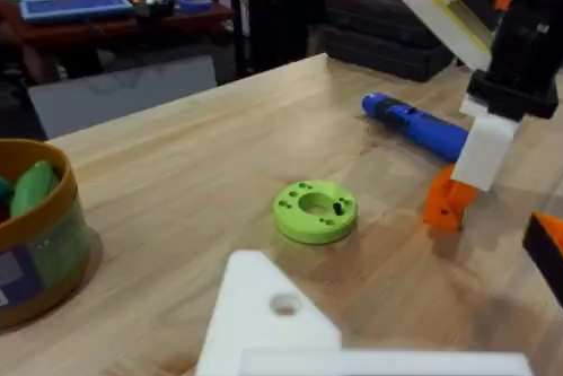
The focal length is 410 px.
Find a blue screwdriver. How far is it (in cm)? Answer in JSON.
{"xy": [420, 125], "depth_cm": 56.5}
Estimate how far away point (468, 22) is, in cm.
35.8
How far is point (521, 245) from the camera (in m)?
0.435
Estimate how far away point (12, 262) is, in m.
0.284
